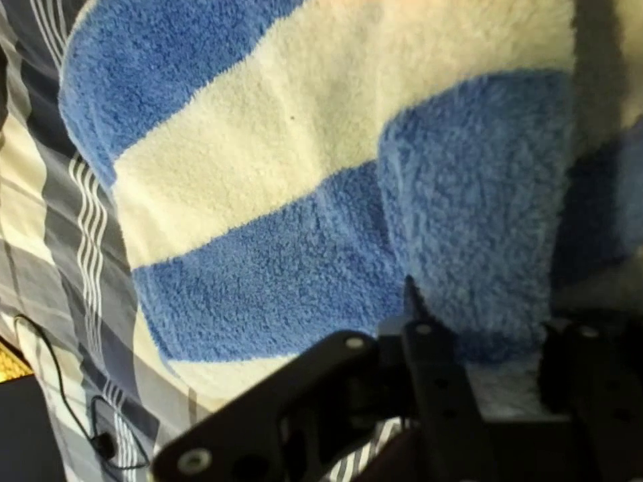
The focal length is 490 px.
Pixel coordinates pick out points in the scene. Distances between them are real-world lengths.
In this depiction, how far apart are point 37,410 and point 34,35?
608mm

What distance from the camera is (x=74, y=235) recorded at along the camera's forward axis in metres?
0.492

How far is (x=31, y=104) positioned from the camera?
456 mm

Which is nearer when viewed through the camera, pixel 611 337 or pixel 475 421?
pixel 475 421

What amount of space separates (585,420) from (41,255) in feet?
1.917

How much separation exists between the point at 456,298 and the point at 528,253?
20 millimetres

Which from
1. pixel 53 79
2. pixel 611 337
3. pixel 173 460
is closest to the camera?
pixel 173 460

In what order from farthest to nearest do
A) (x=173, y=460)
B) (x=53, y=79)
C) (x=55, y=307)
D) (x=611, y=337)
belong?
1. (x=55, y=307)
2. (x=53, y=79)
3. (x=611, y=337)
4. (x=173, y=460)

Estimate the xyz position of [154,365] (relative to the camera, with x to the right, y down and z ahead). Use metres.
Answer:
(-0.155, 0.117, 0.470)

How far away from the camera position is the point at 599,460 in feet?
0.234

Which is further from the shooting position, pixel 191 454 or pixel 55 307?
pixel 55 307

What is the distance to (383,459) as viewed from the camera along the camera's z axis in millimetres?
85

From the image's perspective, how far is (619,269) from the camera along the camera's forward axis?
0.125m

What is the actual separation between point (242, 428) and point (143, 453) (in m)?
0.597

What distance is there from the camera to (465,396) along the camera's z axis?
90 millimetres

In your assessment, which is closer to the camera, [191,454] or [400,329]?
[191,454]

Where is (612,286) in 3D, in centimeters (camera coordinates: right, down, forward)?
(7.8, 1.2, 12.7)

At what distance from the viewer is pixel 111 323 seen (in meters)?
0.495

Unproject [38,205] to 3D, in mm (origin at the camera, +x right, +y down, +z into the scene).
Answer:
(-282, -36, 513)

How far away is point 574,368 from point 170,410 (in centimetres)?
46.1

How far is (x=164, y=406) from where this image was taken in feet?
1.621

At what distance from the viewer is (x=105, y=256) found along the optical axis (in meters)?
0.462

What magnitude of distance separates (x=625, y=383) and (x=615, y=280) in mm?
44
